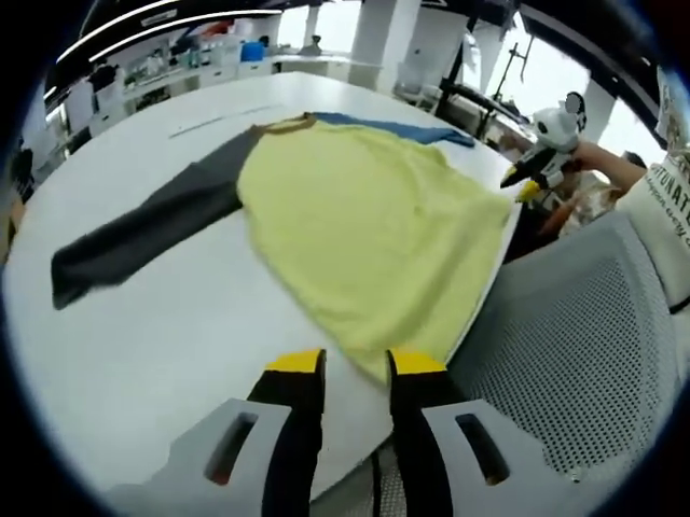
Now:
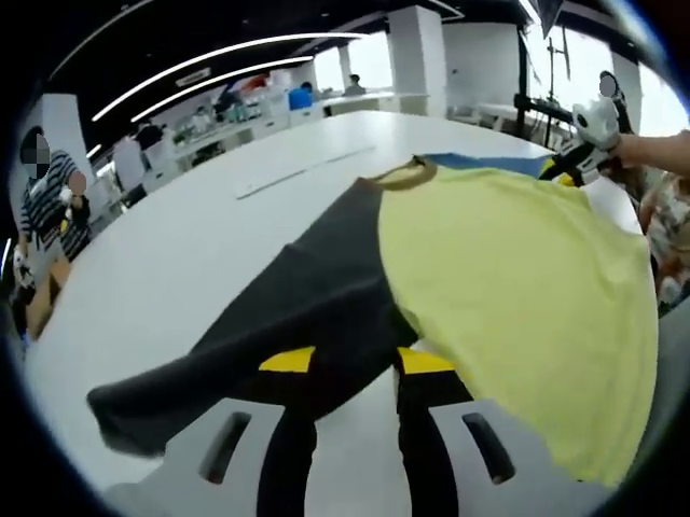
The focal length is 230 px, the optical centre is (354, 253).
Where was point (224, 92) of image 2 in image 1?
[184, 35]
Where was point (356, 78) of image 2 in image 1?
[317, 38]
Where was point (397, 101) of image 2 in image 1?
[347, 68]
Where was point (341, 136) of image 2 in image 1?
[264, 93]
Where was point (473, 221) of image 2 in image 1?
[315, 155]
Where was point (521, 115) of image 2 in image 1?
[444, 97]
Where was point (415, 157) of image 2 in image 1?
[305, 113]
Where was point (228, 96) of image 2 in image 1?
[186, 40]
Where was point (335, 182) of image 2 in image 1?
[238, 127]
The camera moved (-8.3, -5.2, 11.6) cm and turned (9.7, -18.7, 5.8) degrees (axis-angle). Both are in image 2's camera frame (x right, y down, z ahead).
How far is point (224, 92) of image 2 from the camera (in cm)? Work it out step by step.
Match in image 1: (184, 35)
Lens distortion: too large to triangulate
Depth ≈ 405.1 cm
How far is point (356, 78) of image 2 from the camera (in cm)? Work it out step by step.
Match in image 1: (317, 38)
Lens distortion: too large to triangulate
Depth ≈ 362.3 cm
